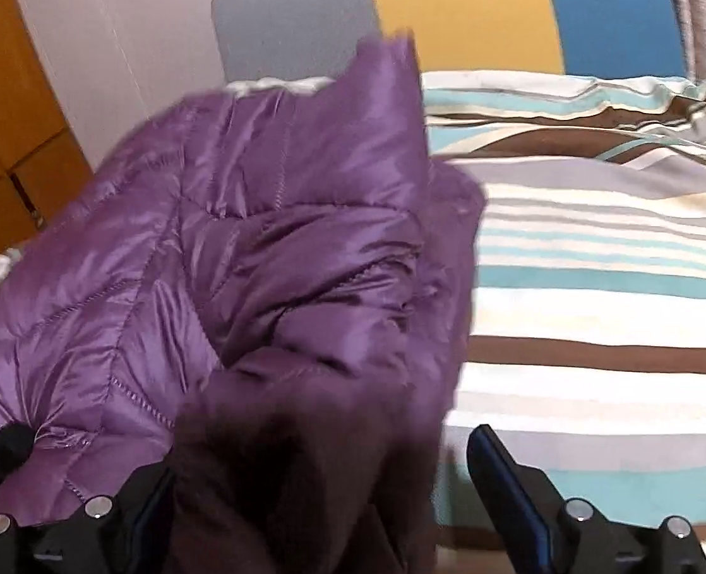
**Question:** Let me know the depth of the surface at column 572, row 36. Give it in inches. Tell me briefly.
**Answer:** Looks like 24.1 inches.

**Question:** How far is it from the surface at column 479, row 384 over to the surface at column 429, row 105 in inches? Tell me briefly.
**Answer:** Around 25.9 inches, point to point.

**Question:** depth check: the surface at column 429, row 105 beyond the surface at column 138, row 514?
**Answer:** yes

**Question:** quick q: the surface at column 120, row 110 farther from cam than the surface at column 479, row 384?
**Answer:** yes

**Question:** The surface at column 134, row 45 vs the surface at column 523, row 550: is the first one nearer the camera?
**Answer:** no

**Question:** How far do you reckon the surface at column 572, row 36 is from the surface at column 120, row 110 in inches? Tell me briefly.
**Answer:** approx 58.9 inches

